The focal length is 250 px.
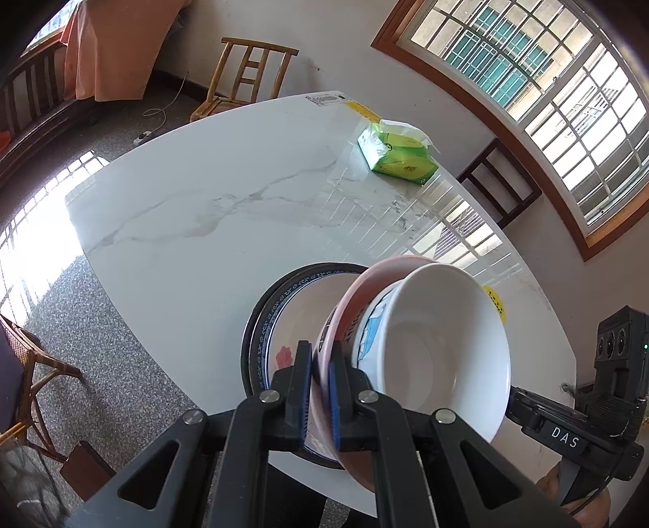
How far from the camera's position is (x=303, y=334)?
0.206 m

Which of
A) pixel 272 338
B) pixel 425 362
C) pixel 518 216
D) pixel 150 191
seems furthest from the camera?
pixel 518 216

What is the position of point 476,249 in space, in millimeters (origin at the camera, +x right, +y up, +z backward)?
(311, 62, -427)

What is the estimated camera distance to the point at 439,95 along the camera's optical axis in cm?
75.0

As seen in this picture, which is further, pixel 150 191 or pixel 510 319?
pixel 510 319

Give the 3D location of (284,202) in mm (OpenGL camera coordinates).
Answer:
(-44, 95, -292)

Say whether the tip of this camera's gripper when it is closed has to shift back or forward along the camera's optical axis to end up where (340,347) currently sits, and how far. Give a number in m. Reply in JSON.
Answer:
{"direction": "back", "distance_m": 0.021}

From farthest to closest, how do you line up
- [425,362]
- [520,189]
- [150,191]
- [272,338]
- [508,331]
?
[520,189] → [508,331] → [150,191] → [272,338] → [425,362]

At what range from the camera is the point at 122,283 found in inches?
7.17

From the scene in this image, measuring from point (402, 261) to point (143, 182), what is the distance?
302 millimetres

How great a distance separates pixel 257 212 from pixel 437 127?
3.347ft

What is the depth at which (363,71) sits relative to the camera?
0.828m

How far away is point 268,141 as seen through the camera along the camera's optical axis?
1.106ft

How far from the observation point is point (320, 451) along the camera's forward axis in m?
0.152

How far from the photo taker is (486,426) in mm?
111

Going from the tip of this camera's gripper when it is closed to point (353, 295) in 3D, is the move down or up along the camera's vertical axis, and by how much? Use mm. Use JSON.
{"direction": "up", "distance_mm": 28}

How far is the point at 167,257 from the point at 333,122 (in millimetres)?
416

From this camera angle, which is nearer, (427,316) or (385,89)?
(427,316)

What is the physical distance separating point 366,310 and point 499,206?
1189mm

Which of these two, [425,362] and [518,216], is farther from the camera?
[518,216]

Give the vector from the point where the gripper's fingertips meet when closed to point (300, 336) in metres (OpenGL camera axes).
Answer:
(-0.017, -0.011, -0.074)

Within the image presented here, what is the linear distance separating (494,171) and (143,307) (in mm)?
1232

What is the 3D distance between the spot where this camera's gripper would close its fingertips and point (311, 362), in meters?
0.023

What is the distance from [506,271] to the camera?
45.6cm

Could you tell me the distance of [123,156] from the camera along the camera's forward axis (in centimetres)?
23.3

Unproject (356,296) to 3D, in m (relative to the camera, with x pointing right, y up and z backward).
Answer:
(0.018, -0.008, -0.125)

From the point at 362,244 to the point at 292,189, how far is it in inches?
4.56
